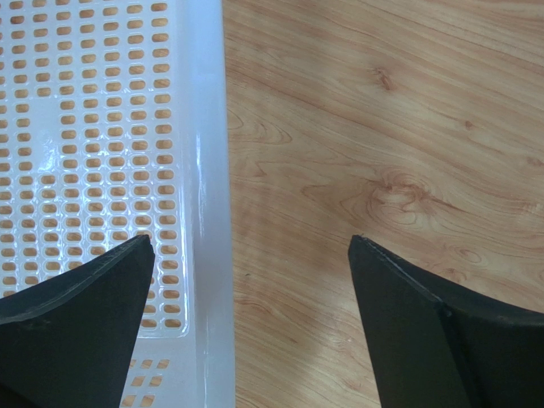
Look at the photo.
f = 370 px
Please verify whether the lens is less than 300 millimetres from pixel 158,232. Yes.
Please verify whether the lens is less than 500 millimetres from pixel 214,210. Yes.
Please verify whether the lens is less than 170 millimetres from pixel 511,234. No.
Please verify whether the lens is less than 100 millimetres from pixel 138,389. No.
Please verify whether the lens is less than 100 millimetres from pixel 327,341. No.
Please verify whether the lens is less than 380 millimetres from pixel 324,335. Yes.
